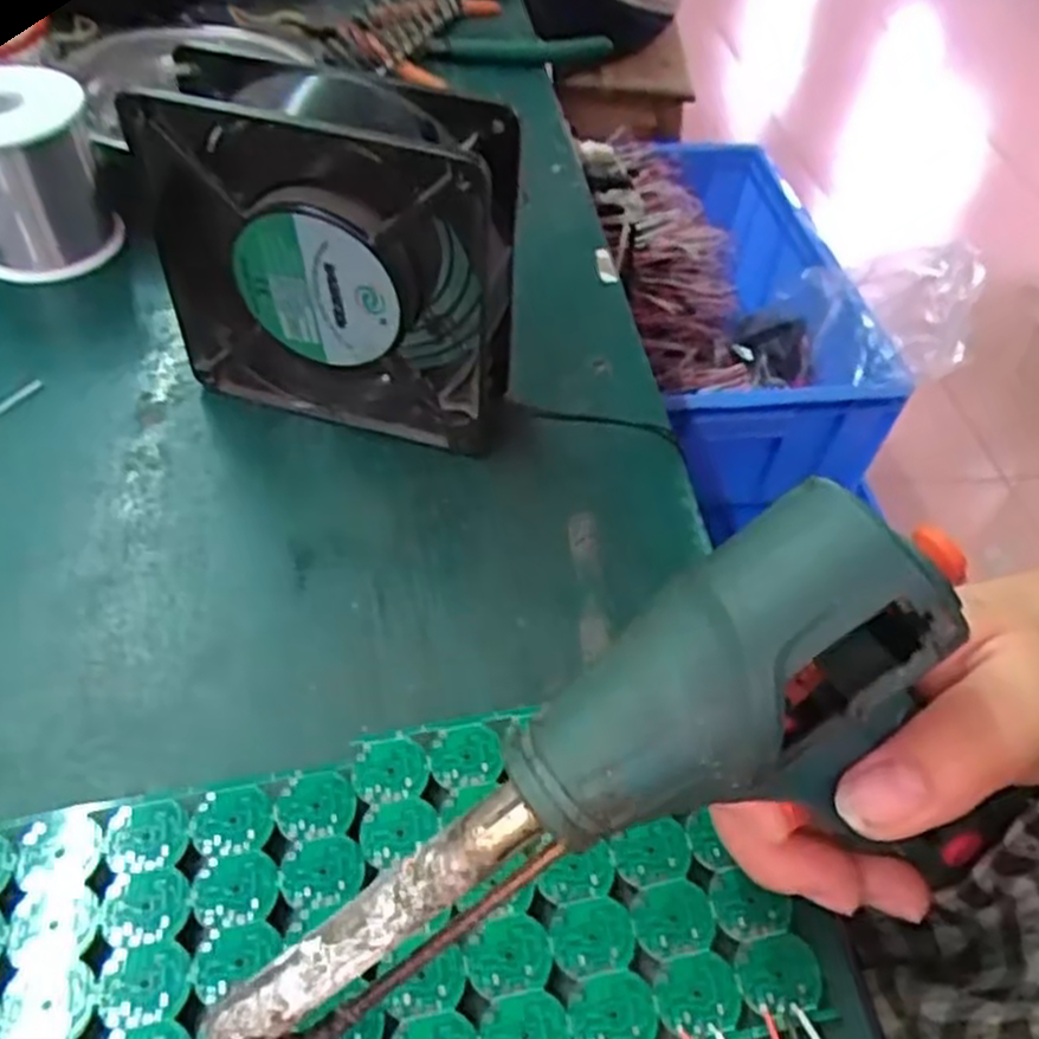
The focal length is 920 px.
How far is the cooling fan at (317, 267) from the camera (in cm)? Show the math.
Opposite edges: (129, 151), (520, 151)
Actual size ~ 13.9 cm
Size in the image = 520 - 129 = 391 px
Depth = focal length * actual size / size in the image = 920 * 13.9 / 391 = 32.7 cm
